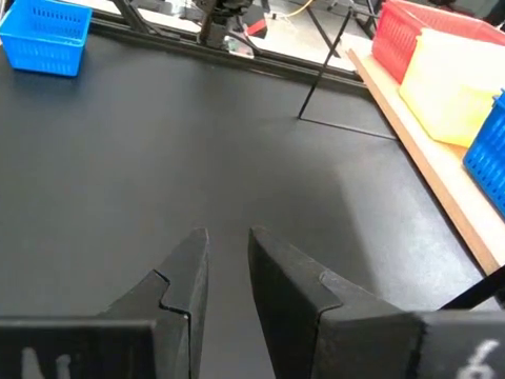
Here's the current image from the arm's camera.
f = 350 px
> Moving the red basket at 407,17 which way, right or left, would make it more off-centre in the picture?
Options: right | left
right
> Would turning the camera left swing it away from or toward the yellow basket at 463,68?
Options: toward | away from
away from
